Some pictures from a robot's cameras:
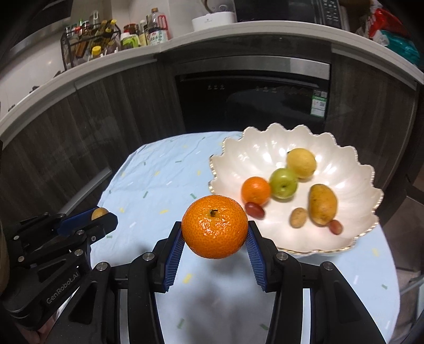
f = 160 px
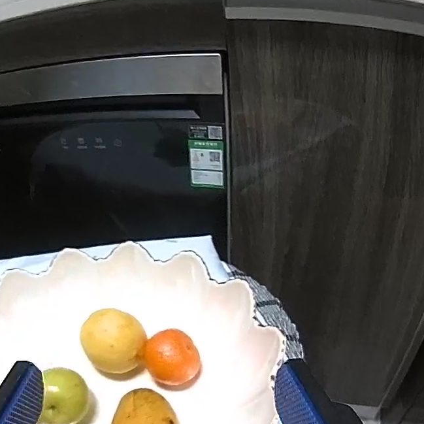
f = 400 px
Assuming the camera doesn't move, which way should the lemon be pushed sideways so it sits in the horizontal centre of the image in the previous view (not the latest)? left
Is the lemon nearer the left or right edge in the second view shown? left
